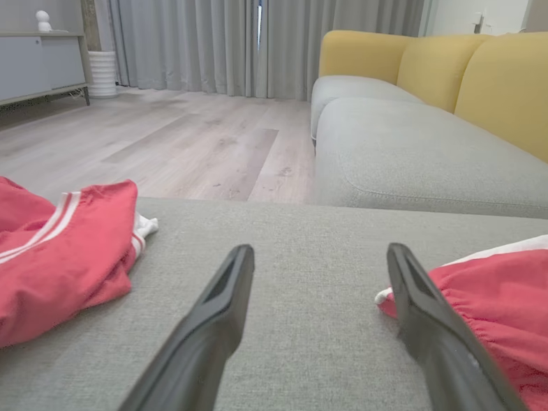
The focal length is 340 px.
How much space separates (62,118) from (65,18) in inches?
45.09

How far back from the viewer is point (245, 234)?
350 mm

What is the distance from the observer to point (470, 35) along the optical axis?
1.547m

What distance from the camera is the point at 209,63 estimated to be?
11.931ft

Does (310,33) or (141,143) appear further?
(310,33)

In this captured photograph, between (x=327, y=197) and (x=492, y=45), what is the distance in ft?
3.659

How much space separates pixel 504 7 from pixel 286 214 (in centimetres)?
207.0

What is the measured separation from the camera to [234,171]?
5.336 feet

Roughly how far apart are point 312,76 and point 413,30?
1.085 m

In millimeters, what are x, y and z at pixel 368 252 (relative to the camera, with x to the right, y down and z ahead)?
(90, 45, 312)

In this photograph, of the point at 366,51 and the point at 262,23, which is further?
the point at 262,23

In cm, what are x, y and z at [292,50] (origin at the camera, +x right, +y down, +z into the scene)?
(19.1, -154.5, 349.0)

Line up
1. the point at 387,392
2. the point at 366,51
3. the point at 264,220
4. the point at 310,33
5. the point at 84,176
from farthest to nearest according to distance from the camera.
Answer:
1. the point at 310,33
2. the point at 366,51
3. the point at 84,176
4. the point at 264,220
5. the point at 387,392

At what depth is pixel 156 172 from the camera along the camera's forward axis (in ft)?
5.169

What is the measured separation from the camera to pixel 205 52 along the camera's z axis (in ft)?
11.795

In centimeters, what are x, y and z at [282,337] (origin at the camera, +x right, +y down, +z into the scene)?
(0.6, 8.7, 22.1)

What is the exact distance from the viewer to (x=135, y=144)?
1.948 metres

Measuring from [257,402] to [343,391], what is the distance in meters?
0.049

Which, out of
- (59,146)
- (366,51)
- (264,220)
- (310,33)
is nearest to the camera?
(264,220)

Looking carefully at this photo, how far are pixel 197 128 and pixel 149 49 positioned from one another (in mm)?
1830

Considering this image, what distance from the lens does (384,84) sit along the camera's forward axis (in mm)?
2166

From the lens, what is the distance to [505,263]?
0.234 meters
